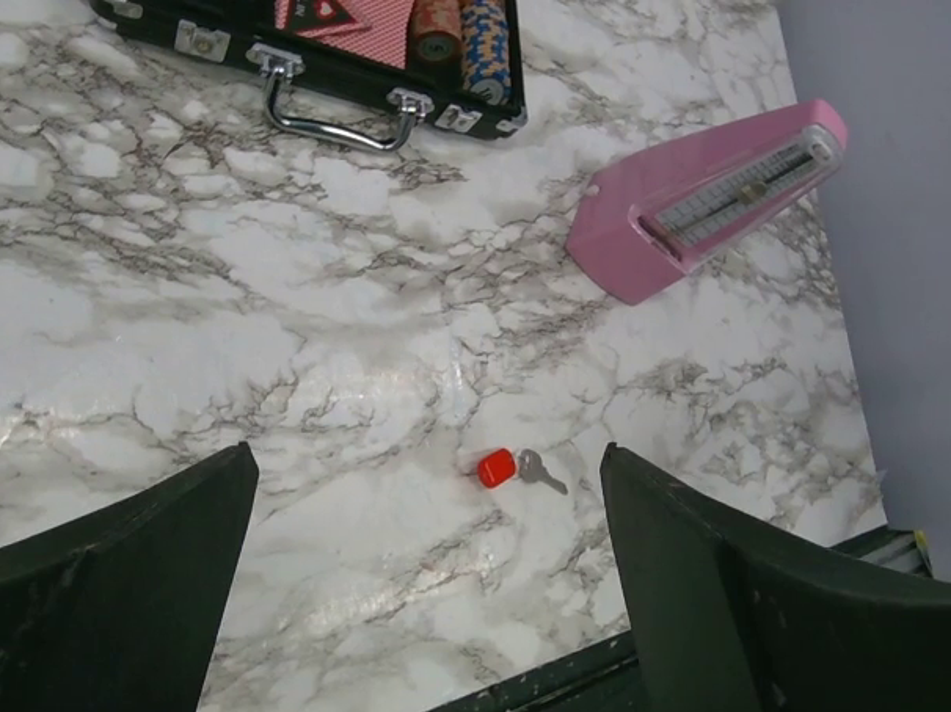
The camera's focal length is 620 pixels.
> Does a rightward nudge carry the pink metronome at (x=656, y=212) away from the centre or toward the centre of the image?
Away from the centre
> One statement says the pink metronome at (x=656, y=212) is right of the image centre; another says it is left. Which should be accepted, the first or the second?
The first
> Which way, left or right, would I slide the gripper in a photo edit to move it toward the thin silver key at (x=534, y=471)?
Right
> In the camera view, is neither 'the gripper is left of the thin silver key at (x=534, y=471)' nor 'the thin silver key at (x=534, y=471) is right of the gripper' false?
Yes
